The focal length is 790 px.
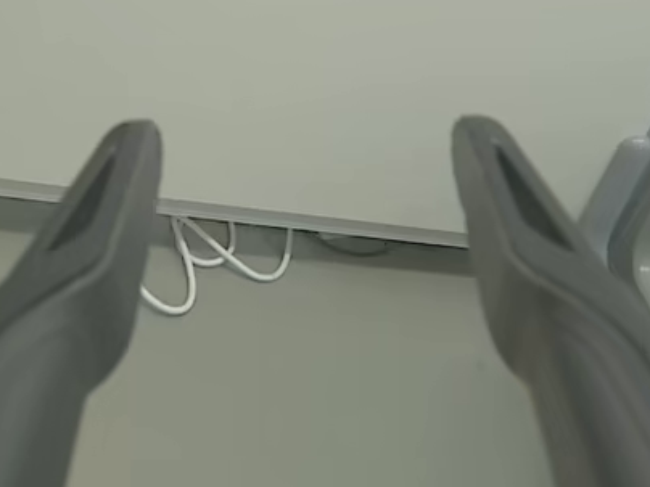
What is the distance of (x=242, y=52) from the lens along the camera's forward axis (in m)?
0.708

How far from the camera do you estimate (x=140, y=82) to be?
2.338ft

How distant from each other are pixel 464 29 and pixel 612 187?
0.292 metres

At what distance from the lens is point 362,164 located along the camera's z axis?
0.817 metres

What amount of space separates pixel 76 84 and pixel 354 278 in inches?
15.15

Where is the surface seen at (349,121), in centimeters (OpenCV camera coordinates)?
(2.6, -12.1, 77.8)

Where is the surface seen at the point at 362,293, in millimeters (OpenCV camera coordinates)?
(44, 53, 907)

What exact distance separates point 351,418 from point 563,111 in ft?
1.234

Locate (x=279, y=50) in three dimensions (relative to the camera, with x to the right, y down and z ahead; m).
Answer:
(-0.041, -0.178, 0.712)

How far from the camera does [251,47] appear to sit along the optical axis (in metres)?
0.705

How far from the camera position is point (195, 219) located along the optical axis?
0.916 m

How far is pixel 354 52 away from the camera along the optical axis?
2.385 feet

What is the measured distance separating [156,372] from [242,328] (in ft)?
0.336

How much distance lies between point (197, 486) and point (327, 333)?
221 millimetres

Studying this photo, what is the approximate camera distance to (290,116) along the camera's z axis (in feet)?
2.504

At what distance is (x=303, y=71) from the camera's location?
2.402 feet

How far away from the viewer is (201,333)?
79.8 cm
